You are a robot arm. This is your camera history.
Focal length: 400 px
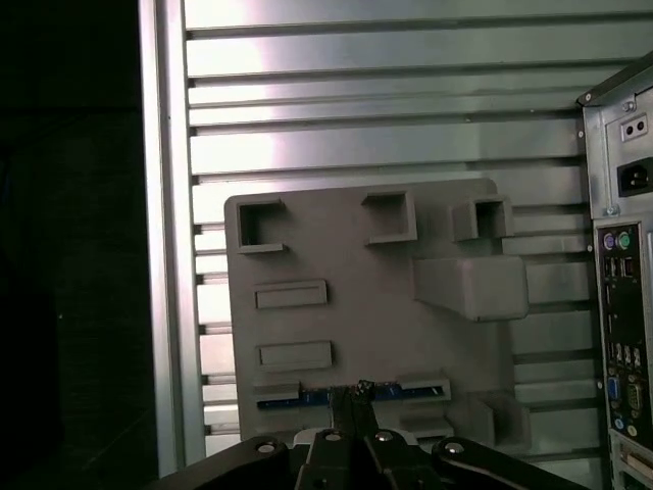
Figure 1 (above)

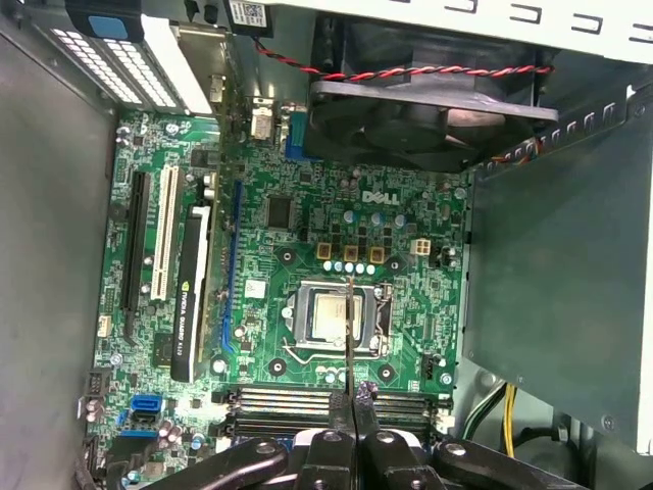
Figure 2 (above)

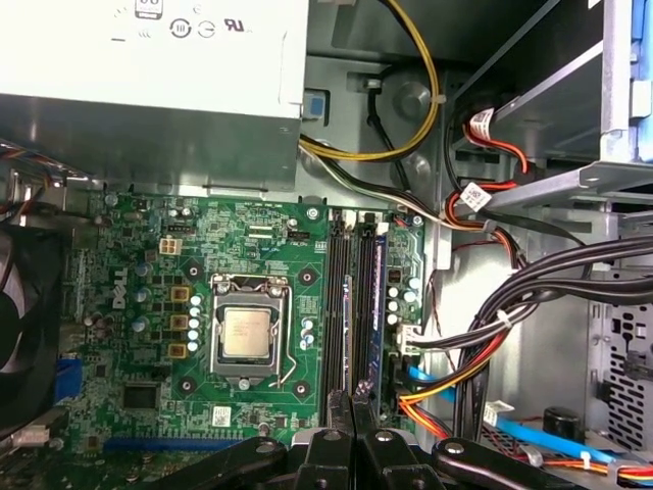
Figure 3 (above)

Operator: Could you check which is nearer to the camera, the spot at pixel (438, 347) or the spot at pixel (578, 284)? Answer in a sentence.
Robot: Of the spot at pixel (438, 347) and the spot at pixel (578, 284), the one in front from the camera's view is the spot at pixel (578, 284).
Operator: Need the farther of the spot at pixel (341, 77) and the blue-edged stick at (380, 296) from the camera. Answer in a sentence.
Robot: Of the spot at pixel (341, 77) and the blue-edged stick at (380, 296), the camera is farther from the spot at pixel (341, 77).
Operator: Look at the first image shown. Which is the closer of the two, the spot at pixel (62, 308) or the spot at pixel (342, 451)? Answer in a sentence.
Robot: Between the spot at pixel (62, 308) and the spot at pixel (342, 451), the one that comes first in depth is the spot at pixel (342, 451).
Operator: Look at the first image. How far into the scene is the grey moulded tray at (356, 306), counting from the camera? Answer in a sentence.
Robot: The camera sees the grey moulded tray at (356, 306) at a depth of 31.4cm.
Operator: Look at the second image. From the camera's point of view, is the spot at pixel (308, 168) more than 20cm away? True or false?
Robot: true
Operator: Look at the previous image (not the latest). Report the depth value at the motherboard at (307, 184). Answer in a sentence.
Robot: The camera is separated from the motherboard at (307, 184) by 28.2cm.
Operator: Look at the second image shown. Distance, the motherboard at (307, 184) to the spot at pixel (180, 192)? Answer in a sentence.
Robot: The segment joining the motherboard at (307, 184) and the spot at pixel (180, 192) has a length of 8.5cm.
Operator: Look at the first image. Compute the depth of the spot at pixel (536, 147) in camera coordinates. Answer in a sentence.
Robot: The range from the camera to the spot at pixel (536, 147) is 32.7cm.
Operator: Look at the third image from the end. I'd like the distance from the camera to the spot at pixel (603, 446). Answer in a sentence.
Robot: The photo places the spot at pixel (603, 446) at a depth of 32.2cm.
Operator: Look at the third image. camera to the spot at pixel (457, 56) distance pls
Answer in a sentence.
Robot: The range from the camera to the spot at pixel (457, 56) is 27.6cm.
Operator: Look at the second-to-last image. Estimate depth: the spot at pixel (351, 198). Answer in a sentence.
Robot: Looking through the camera, the spot at pixel (351, 198) is about 28.4cm away.
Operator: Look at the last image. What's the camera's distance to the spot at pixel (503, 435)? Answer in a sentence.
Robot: In camera coordinates, the spot at pixel (503, 435) has a depth of 25.4cm.
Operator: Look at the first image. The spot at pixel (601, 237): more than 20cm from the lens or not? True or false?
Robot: true
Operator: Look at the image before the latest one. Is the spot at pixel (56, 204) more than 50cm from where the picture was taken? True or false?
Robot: false
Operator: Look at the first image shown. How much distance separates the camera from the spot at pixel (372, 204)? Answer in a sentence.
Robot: The camera depth at the spot at pixel (372, 204) is 31.4cm.
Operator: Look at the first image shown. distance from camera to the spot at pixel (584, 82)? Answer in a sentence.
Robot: Along the camera's viewing axis, the spot at pixel (584, 82) is 32.9cm out.
